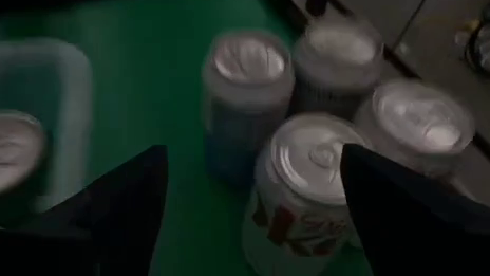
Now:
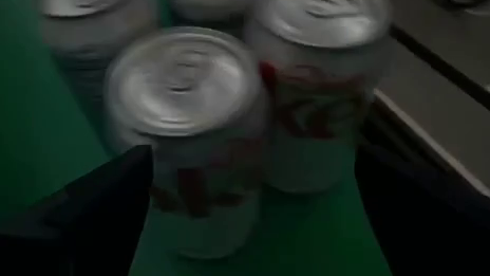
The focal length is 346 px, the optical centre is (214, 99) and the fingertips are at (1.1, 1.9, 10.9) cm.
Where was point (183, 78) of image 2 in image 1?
[324, 158]
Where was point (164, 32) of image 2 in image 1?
[312, 116]
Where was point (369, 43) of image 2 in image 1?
[452, 153]
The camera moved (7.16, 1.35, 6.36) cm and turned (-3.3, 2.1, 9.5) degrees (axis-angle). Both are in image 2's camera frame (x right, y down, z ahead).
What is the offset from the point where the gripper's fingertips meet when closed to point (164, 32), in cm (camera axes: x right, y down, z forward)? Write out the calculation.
Same point in image 1: (312, 116)
Lens distortion: small
Corrected for the turn = (312, 116) rotated by (3.3, -2.1, -9.5) degrees = (298, 81)
Shift in x = 298 − 164 = 134 px
Pixels from centre = 298 − 214 = 84 px
Depth = (focal length × move right − pixels from centre × move ahead) / shift = (346 × 7.16 − 84 × 6.36) / 134 = (2477.36 − 534.24) / 134 = 1943.12 / 134 = 14.5 cm
Right of the camera = (x − centre x) × depth / focal length = (164 − 214) × 14.5 / 346 = -2.1 cm
Down from the camera = (y − centre y) × depth / focal length = (32 − 99) × 14.5 / 346 = -2.8 cm
From the fingertips = (right, down, depth) − fingertips = (-2.1, -2.8, 14.5) − (1.1, 1.9, 10.9) = (-3.2, -4.7, 3.6) cm
Between the fingers? no
